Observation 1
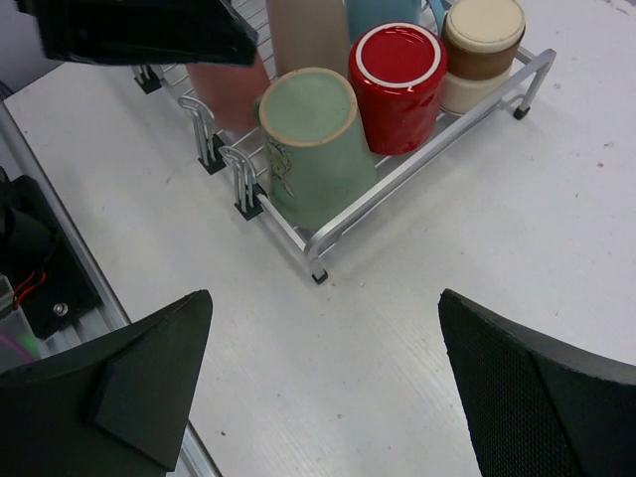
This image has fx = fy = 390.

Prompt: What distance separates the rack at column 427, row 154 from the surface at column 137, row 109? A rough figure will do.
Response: Going straight from the rack at column 427, row 154 to the surface at column 137, row 109 covers 0.38 m.

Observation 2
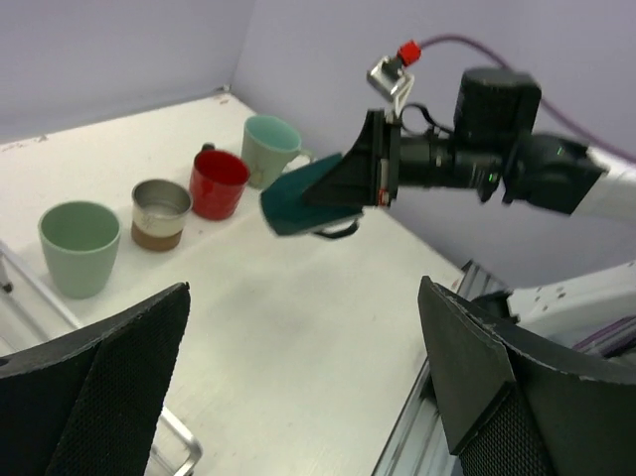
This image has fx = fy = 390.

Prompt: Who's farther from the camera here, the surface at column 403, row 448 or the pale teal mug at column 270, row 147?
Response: Ranking the surface at column 403, row 448 and the pale teal mug at column 270, row 147 by depth, the farther comes out as the pale teal mug at column 270, row 147.

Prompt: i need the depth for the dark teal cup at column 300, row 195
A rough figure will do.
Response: The dark teal cup at column 300, row 195 appears at a camera distance of 0.42 m.

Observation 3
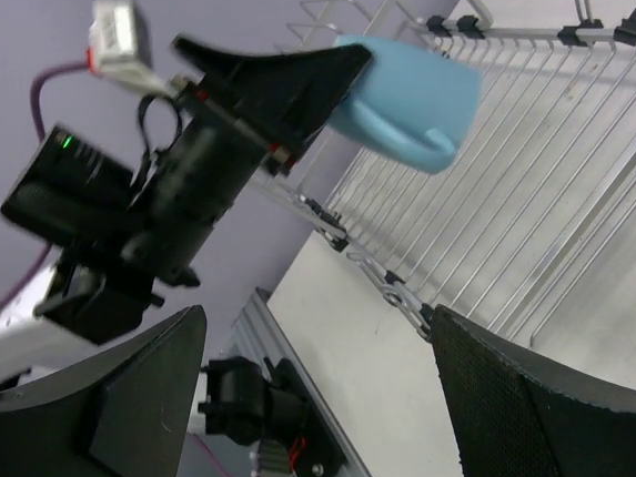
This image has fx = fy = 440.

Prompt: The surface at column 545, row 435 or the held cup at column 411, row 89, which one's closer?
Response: The held cup at column 411, row 89 and the surface at column 545, row 435 differ in depth, and the closer of them is the surface at column 545, row 435.

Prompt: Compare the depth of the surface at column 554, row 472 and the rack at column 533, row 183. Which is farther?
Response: When the surface at column 554, row 472 and the rack at column 533, row 183 are compared by camera distance, the farther is the rack at column 533, row 183.

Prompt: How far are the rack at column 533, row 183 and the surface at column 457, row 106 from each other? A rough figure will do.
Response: Measured in 3D, the distance from the rack at column 533, row 183 to the surface at column 457, row 106 is 0.20 m.

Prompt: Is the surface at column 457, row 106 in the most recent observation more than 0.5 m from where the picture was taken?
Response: No.

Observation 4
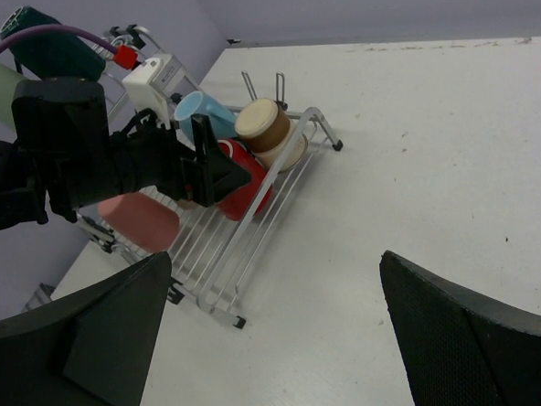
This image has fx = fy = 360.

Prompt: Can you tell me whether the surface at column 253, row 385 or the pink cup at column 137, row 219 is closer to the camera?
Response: Of the surface at column 253, row 385 and the pink cup at column 137, row 219, nearest the camera position is the surface at column 253, row 385.

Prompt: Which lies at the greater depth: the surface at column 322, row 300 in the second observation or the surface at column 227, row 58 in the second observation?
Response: Given the surface at column 322, row 300 in the second observation and the surface at column 227, row 58 in the second observation, the farther one from the lens is the surface at column 227, row 58 in the second observation.

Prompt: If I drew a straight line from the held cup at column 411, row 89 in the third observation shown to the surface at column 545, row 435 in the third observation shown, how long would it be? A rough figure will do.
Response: Between the held cup at column 411, row 89 in the third observation shown and the surface at column 545, row 435 in the third observation shown, the distance is 0.26 m.

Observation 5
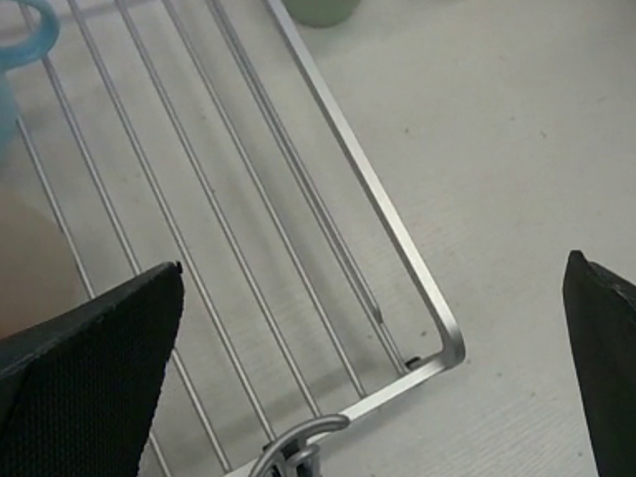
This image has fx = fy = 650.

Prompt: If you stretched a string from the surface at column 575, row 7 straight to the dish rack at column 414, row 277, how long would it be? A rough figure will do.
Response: The straight-line distance between the surface at column 575, row 7 and the dish rack at column 414, row 277 is 0.31 m.

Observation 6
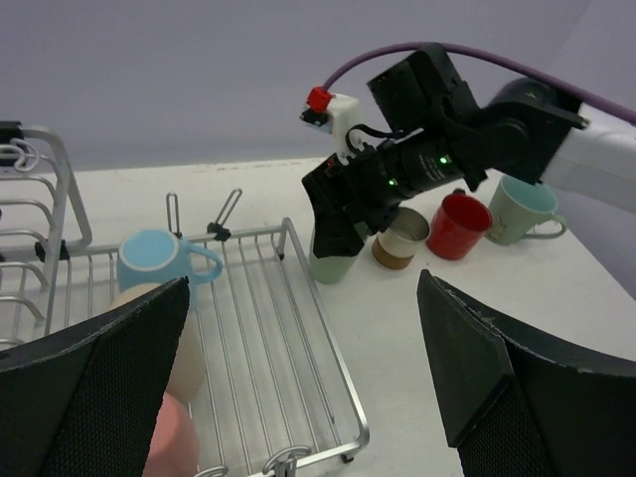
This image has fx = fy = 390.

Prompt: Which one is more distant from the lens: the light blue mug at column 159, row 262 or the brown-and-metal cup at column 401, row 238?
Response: Between the light blue mug at column 159, row 262 and the brown-and-metal cup at column 401, row 238, the greater distance from the camera belongs to the brown-and-metal cup.

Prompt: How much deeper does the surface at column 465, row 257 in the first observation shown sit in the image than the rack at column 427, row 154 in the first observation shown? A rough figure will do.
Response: Behind the rack at column 427, row 154 in the first observation shown, at a greater camera distance, sits the surface at column 465, row 257 in the first observation shown, by 0.06 m.

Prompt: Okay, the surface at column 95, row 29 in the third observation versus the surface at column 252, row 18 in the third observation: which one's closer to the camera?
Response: Of the surface at column 95, row 29 in the third observation and the surface at column 252, row 18 in the third observation, nearest the camera position is the surface at column 95, row 29 in the third observation.

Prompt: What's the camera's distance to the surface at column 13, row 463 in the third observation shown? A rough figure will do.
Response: The depth of the surface at column 13, row 463 in the third observation shown is 0.06 m.

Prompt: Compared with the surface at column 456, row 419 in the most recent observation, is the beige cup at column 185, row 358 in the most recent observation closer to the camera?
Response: No.

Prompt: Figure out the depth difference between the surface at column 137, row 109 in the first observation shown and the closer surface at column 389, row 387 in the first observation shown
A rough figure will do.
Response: Compared with the surface at column 389, row 387 in the first observation shown, the surface at column 137, row 109 in the first observation shown is farther from the lens by 0.14 m.

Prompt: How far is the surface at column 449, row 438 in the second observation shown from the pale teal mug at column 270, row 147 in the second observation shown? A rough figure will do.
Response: The surface at column 449, row 438 in the second observation shown and the pale teal mug at column 270, row 147 in the second observation shown are 0.68 m apart.

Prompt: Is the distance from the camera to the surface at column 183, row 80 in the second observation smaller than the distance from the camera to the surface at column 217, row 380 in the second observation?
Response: No.

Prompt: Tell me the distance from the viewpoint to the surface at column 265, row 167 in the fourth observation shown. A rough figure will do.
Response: From the look of it, the surface at column 265, row 167 in the fourth observation shown is 0.51 m from the camera.

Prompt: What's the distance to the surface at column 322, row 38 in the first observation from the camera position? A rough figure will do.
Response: Looking through the camera, the surface at column 322, row 38 in the first observation is about 0.36 m away.

